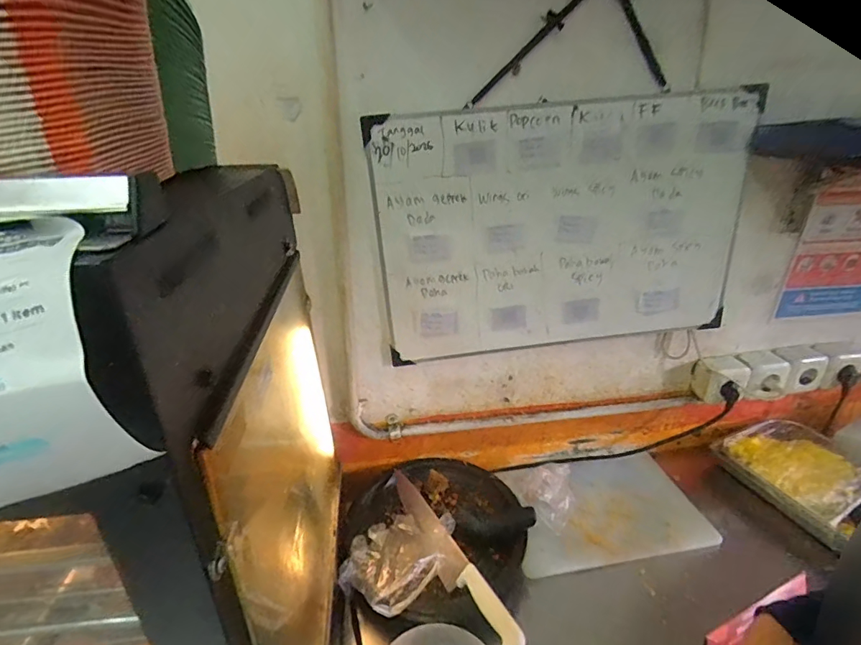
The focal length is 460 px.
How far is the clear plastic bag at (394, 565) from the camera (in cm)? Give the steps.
Edges: (415, 523), (345, 594)
True span ~ 15.2 cm
Span in pixels = sqrt((415 - 345)**2 + (594 - 523)**2) = 100 px
Distance from the camera = focal length * true span / span in pixels = 460 * 15.2 / 100 = 69.9 cm
